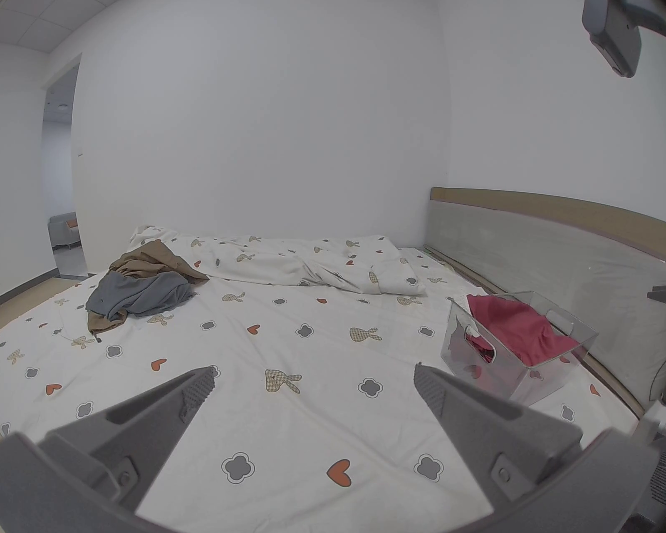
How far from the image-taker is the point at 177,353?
0.423 m

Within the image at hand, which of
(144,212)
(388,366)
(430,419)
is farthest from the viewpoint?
(144,212)

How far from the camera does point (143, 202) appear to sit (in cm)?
116.3

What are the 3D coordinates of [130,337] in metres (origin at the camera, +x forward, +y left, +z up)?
(0.430, 0.553, -0.200)

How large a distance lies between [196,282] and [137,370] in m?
0.517

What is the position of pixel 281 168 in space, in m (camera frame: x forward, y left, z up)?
(1.204, 0.301, 0.587)

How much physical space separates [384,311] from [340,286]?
0.200m

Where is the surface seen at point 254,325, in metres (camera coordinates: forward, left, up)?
(0.570, 0.218, -0.167)

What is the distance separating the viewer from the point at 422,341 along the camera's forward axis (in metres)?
0.537

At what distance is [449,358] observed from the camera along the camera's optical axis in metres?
0.442

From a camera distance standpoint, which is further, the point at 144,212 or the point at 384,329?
the point at 144,212

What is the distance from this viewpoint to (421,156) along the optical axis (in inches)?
49.88

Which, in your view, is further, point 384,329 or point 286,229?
point 286,229

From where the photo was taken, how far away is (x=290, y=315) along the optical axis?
0.634m

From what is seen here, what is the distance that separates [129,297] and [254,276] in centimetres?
47.5

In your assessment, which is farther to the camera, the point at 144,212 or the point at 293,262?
the point at 144,212

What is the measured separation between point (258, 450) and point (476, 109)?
1673 millimetres

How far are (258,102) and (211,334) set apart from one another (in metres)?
1.297

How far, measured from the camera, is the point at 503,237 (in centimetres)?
75.3

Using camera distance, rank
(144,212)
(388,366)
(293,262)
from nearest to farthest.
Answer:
1. (388,366)
2. (293,262)
3. (144,212)

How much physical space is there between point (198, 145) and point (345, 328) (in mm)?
1374

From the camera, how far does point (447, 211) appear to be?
3.796 ft

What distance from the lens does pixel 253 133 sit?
1.115 meters
